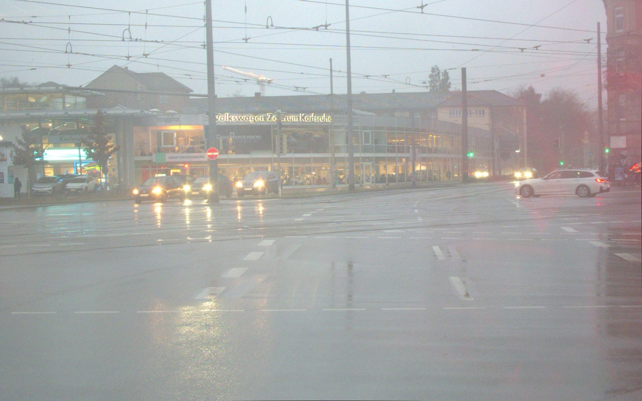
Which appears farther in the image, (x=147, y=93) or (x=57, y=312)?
(x=147, y=93)

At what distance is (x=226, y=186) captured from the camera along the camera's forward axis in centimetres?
5725

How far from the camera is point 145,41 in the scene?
184 ft

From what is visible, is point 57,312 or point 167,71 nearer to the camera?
point 57,312

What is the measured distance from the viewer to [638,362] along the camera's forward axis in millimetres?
9429

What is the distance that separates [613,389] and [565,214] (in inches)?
1022

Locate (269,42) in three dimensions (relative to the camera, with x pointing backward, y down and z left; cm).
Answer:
(-5688, -757, 247)

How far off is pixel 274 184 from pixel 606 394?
49.4 metres

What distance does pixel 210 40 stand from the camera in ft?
186

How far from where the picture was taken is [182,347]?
10281mm

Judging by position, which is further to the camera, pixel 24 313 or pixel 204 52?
pixel 204 52

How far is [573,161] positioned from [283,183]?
17.0 meters

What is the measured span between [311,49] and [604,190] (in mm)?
15989

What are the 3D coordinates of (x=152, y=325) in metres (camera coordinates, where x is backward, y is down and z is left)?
(-11.75, 1.32, 1.71)

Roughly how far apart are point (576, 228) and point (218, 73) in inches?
1249

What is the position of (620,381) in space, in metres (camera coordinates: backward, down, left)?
(-8.59, 1.38, -2.26)

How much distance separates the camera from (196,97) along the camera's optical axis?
5688 cm

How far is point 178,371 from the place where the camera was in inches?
355

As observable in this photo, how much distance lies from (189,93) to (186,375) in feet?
161

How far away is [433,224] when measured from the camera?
2996 centimetres

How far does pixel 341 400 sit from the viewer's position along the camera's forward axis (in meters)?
7.87
